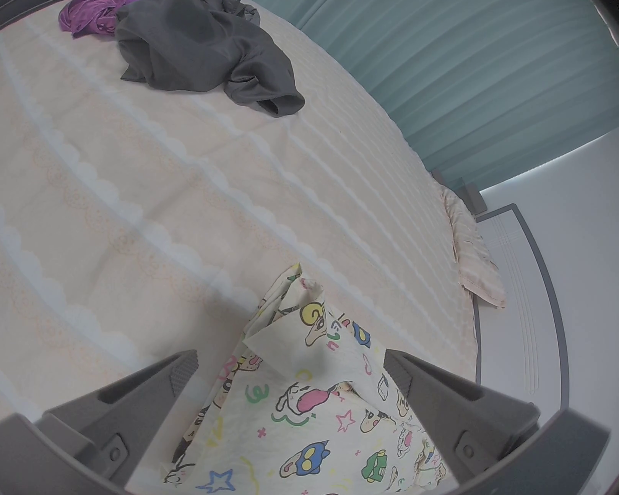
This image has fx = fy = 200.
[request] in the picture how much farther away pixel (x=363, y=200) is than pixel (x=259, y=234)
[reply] Something like 15.9 cm.
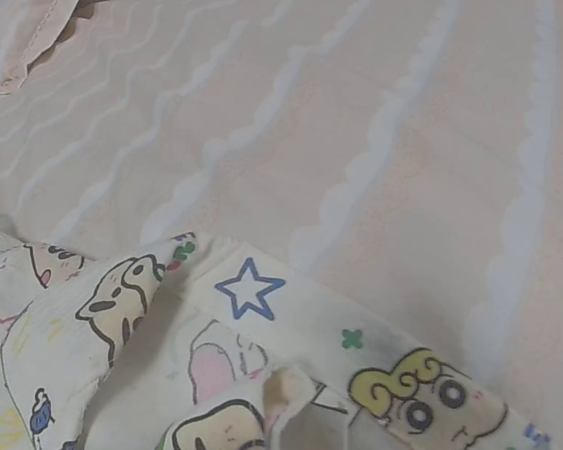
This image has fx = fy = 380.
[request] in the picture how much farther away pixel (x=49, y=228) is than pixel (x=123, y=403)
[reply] Something like 10.5 cm.
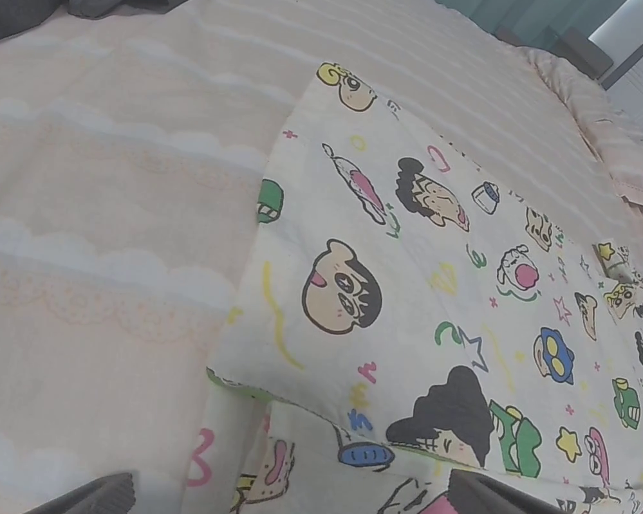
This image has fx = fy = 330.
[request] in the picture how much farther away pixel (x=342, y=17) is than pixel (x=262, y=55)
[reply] Something like 13.7 cm.
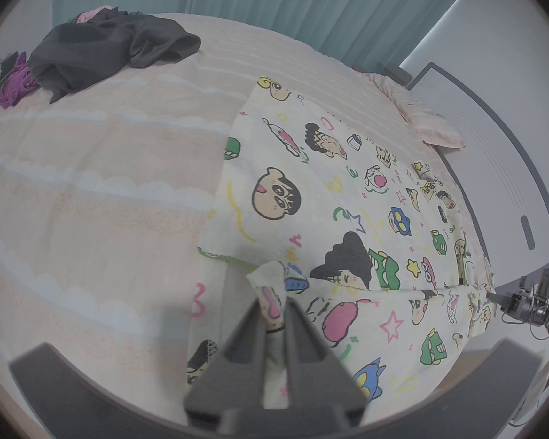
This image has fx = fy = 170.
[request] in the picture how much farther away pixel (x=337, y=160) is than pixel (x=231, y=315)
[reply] Something like 9.8 cm.
